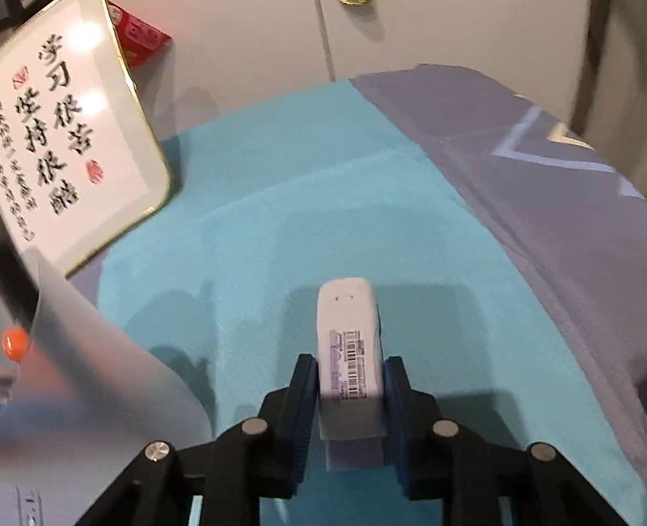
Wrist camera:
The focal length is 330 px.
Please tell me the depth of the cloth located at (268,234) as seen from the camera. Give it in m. about 0.189 m
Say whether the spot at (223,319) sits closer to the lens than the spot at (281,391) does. no
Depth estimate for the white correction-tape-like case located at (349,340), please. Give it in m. about 0.116 m
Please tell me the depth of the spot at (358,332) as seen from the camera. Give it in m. about 0.117 m
